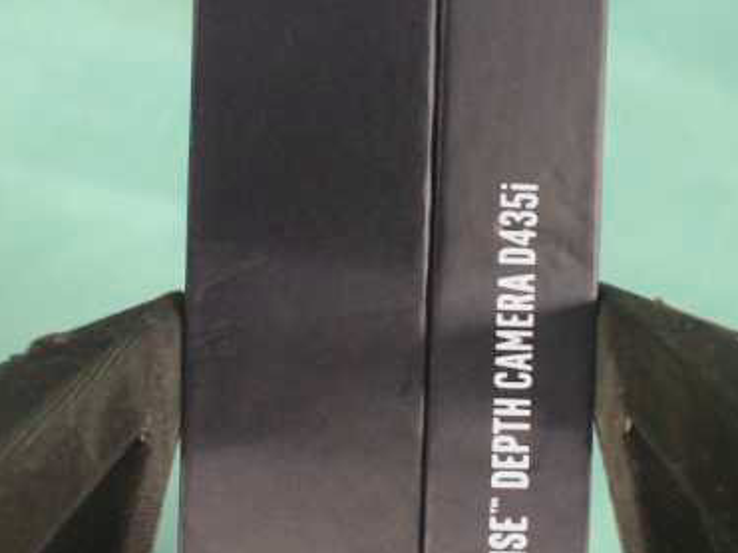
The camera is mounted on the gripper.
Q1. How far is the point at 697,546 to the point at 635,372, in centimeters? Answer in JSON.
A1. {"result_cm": 2}

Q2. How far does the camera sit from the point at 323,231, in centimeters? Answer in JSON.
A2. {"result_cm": 14}

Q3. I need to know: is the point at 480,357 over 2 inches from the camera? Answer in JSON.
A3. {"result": true}

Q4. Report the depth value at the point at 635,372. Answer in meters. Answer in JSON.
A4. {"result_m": 0.13}

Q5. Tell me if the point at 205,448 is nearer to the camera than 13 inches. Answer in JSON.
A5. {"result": true}

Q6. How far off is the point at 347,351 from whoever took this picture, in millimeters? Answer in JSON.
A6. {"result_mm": 139}

